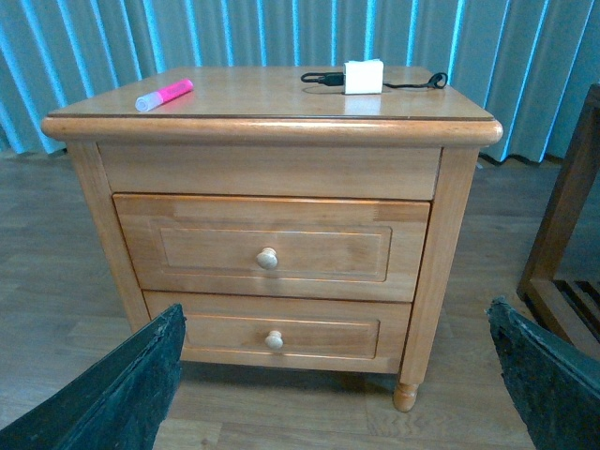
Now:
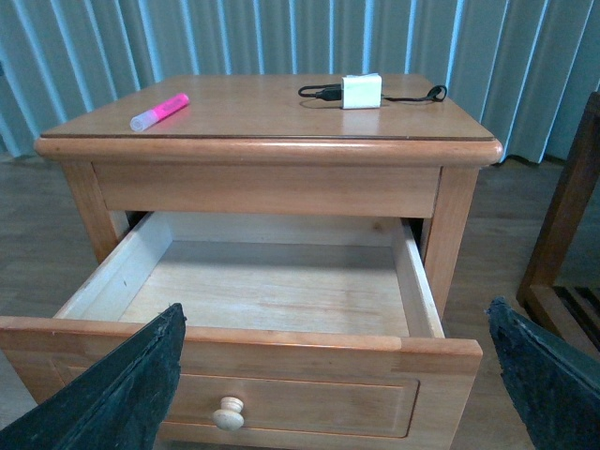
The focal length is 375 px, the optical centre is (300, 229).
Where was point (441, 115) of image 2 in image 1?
[441, 100]
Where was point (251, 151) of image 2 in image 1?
[254, 130]
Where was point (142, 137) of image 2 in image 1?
[147, 116]
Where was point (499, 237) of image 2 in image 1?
[499, 233]
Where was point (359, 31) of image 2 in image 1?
[361, 30]
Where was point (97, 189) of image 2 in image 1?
[102, 170]
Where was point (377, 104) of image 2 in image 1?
[378, 90]
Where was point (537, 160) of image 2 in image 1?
[538, 159]
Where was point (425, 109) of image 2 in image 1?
[426, 94]
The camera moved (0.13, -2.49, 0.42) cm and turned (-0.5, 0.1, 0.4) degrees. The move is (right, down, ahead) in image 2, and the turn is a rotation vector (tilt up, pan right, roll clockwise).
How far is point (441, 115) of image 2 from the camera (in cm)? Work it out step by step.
In image 1: (441, 100)
Lens distortion: small
Corrected for the turn = (441, 100) rotated by (0.5, -0.1, -0.4) degrees = (440, 95)
Parallax in y = 95 - 115 = -20 px
Pixels from centre = 95 - 229 = -134 px
Depth = (focal length * move down - pixels from centre * move ahead) / parallax = (375 * (-2.49) - (-134) * 0.42) / (-20) = (-933.75 - (-56.28)) / (-20) = -877.47 / (-20) = 43.9 cm
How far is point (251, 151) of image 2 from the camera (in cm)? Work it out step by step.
In image 1: (254, 130)
Lens distortion: small
Corrected for the turn = (254, 130) rotated by (0.5, -0.1, -0.4) degrees = (253, 127)
Parallax in y = 127 - 151 = -24 px
Pixels from centre = 127 - 229 = -102 px
Depth = (focal length * move down - pixels from centre * move ahead) / parallax = (375 * (-2.49) - (-102) * 0.42) / (-24) = (-933.75 - (-42.84)) / (-24) = -890.91 / (-24) = 37.1 cm
